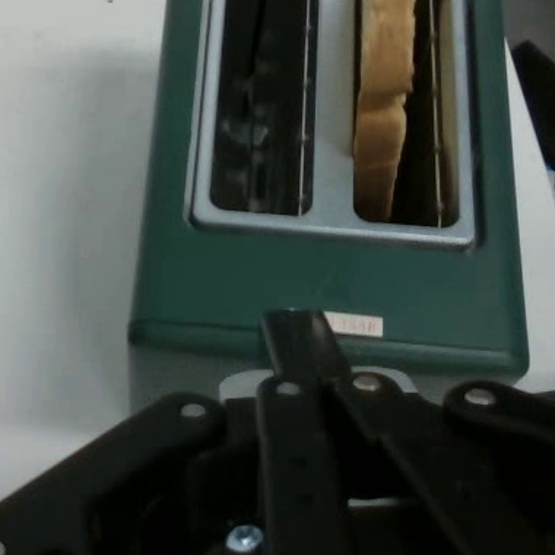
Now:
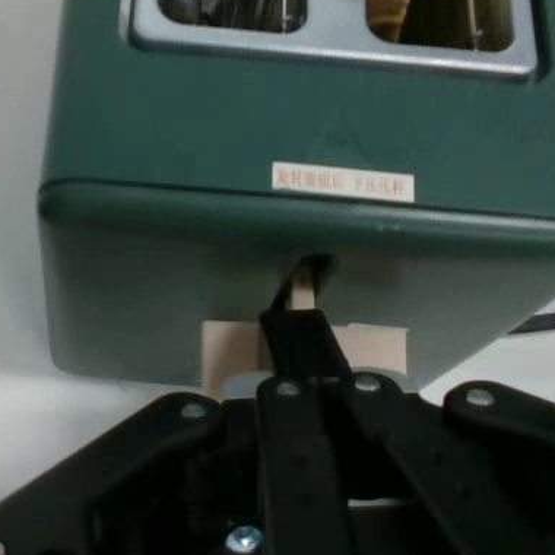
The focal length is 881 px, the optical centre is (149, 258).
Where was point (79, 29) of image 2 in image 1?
[155, 214]
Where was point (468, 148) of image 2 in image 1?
[423, 298]
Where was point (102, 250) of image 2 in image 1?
[171, 364]
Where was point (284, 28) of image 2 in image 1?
[297, 207]
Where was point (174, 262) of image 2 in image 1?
[221, 371]
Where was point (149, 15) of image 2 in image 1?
[203, 203]
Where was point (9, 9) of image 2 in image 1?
[101, 143]
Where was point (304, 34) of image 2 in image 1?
[309, 216]
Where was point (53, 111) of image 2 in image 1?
[138, 270]
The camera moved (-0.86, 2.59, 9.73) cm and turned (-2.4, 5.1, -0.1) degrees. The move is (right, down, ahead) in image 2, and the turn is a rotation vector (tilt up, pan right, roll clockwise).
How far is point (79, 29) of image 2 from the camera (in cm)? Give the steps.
Match in image 1: (155, 214)
Lens distortion: small
With the camera's turn undone = (155, 214) rotated by (2.4, -5.1, 0.1) degrees = (76, 177)
Parallax in y = 177 − 29 = 148 px
Pixels from centre = 177 − 258 = -81 px
Depth = (focal length × move down − pixels from centre × move ahead) / parallax = (881 × 2.59 − (-81) × 9.73) / 148 = (2281.79 − (-788.13)) / 148 = 3069.92 / 148 = 20.7 cm
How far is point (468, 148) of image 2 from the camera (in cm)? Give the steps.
Match in image 1: (423, 298)
Lens distortion: small
With the camera's turn undone = (423, 298) rotated by (2.4, -5.1, 0.1) degrees = (339, 261)
Parallax in x = 339 − 468 = -129 px
Pixels from centre = 339 − 149 = 190 px
Depth = (focal length × move right − pixels from centre × move ahead) / parallax = (881 × (-0.86) − 190 × 9.73) / (-129) = (-757.66 − 1848.7) / (-129) = -2606.36 / (-129) = 20.2 cm
